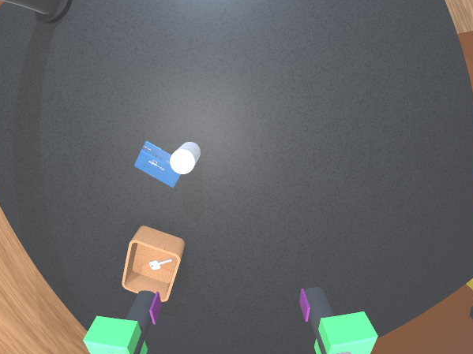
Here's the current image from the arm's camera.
Prompt: What's the distance from the claw tips to the cylinder seen at x=185, y=158?
Response: Approximately 270 millimetres

Prompt: What's the distance from the claw tips to the key seen at x=158, y=263?
Response: Approximately 423 millimetres

Prompt: What's the distance from the claw tips to the card seen at x=156, y=164?
Response: Approximately 369 millimetres

Prompt: What's the distance from the claw tips to the bin seen at x=145, y=255?
Response: Approximately 427 millimetres

